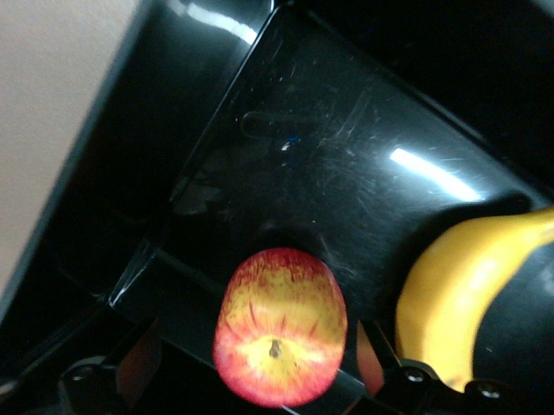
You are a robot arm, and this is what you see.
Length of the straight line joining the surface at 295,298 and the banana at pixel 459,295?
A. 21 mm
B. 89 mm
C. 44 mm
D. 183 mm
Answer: B
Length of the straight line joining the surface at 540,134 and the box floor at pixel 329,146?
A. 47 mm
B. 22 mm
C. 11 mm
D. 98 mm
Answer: D
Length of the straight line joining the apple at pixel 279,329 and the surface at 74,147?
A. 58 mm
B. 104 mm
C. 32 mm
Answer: B
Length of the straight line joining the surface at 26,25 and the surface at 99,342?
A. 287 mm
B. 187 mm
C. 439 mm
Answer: B
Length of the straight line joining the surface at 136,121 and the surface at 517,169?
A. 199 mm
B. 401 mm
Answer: A
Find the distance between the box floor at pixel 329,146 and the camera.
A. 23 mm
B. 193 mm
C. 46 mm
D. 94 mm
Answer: B
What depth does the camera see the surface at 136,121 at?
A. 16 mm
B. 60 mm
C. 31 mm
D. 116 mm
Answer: D
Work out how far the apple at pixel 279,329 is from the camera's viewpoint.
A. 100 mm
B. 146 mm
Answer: B
